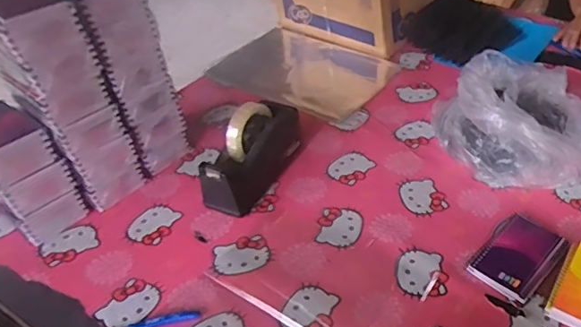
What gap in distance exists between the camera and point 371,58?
1281 mm

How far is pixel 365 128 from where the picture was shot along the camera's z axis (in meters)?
1.032

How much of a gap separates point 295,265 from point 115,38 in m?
0.431

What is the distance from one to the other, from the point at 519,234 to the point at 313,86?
0.775 metres

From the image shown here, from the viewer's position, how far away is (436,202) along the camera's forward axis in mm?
844

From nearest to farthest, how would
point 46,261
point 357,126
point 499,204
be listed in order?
1. point 499,204
2. point 46,261
3. point 357,126

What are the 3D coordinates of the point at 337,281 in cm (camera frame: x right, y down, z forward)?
(7.0, 17.1, 75.4)

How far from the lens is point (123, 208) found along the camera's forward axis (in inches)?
38.08

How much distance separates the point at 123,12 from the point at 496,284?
67.6 cm

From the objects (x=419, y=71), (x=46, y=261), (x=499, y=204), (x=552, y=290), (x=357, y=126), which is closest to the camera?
(x=552, y=290)

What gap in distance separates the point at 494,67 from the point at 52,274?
806 mm

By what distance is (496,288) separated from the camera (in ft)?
2.242

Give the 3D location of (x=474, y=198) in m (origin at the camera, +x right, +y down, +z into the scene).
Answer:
(0.309, 0.059, 0.836)

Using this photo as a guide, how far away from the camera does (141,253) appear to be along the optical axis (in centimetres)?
87.6

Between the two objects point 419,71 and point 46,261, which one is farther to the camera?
point 419,71

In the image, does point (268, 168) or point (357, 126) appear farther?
point (357, 126)

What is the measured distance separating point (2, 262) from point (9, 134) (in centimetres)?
20.5

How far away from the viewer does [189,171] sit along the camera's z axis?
1.032m

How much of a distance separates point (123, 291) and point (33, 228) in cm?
20.9

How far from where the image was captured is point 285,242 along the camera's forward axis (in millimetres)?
826

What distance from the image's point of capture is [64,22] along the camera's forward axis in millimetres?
788

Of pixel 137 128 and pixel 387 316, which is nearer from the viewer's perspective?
pixel 387 316

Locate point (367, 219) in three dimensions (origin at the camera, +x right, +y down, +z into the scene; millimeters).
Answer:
(127, 92, 837)
